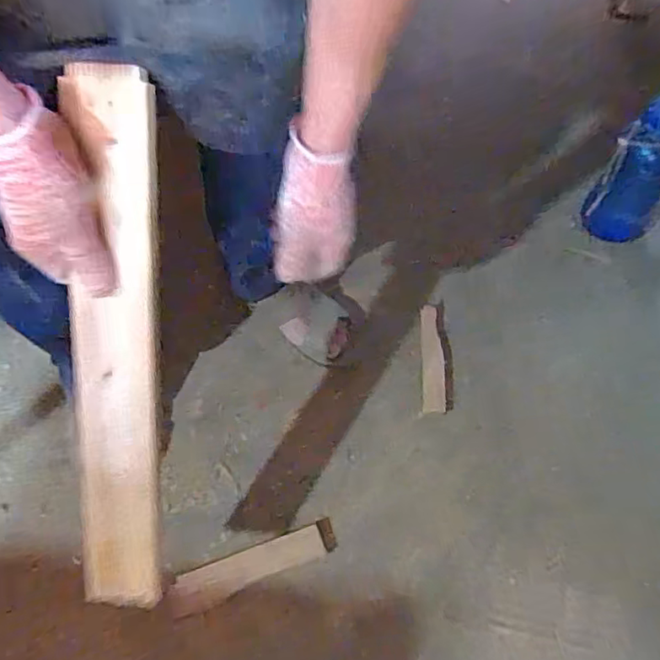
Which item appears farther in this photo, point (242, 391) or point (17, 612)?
point (242, 391)

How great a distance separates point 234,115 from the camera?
49.3 cm

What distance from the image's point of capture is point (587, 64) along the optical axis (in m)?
1.481

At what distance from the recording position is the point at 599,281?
0.992 meters

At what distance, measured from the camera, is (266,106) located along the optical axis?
501mm

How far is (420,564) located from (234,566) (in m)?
0.229

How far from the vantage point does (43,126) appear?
40.2 cm

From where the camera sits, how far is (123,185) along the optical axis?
441 millimetres

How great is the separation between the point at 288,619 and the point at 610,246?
2.618 feet

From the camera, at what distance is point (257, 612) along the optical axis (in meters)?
0.668

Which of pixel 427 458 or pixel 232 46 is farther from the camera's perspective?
pixel 427 458

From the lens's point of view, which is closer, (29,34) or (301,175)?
(29,34)

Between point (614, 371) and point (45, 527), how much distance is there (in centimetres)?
84.4

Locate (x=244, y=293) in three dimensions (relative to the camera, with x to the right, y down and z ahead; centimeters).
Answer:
(-13.2, -5.3, 86.4)

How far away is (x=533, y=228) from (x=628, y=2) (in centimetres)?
84.3

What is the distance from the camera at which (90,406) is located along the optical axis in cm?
49.4

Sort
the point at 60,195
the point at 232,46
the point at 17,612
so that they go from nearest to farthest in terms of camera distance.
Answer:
1. the point at 60,195
2. the point at 232,46
3. the point at 17,612

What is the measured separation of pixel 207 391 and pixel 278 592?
0.295m

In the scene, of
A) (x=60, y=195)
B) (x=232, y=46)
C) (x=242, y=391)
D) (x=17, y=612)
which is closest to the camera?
(x=60, y=195)

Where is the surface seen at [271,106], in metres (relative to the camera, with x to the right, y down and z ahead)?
(-0.053, -0.193, 0.502)

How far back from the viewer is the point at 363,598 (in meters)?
0.683

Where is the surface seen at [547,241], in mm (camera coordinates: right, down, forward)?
(386, -156, 1050)

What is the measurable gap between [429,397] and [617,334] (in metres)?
0.345
